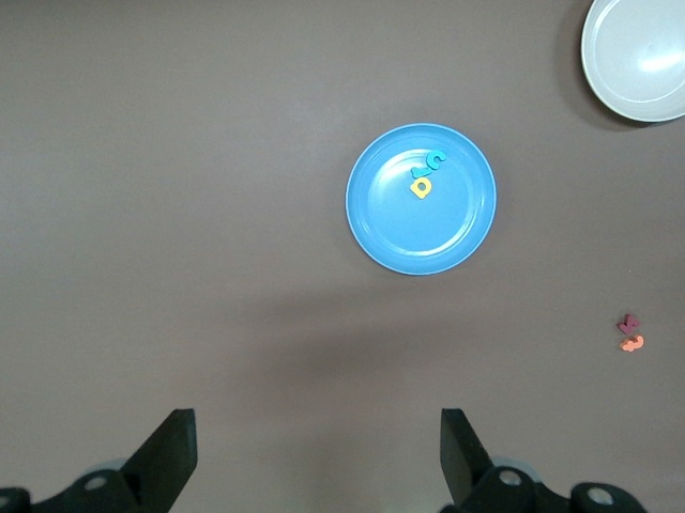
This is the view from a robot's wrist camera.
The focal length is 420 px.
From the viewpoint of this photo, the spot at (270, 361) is 60 centimeters away.
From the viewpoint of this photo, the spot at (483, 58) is 54 centimeters away.
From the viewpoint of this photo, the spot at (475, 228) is 55 centimeters away.
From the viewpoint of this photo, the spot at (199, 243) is 57 centimeters away.
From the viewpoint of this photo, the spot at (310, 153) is 55 centimeters away.
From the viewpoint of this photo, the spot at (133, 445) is 61 centimeters away.
